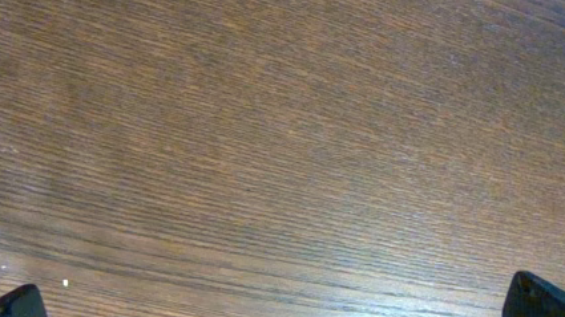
- camera depth of point (166, 162): 19 centimetres
- estimated depth of point (35, 154): 18 centimetres
- distance between point (95, 80) and point (180, 82): 4 centimetres
- point (359, 284) distance from viewpoint: 21 centimetres
- point (104, 242) z-depth: 19 centimetres
